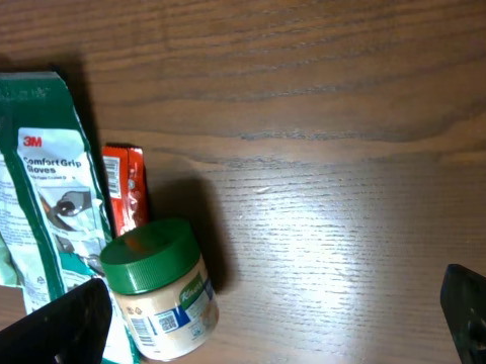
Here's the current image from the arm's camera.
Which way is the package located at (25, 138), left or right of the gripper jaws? left
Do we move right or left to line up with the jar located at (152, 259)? left
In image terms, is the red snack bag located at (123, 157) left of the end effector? Yes
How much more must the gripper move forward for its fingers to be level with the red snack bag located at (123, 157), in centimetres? 16.5
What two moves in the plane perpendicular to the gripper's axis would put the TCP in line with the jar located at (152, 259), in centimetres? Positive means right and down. -7.5, 6.3
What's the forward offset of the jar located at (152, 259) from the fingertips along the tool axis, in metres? 0.099
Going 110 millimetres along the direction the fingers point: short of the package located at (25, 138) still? Yes
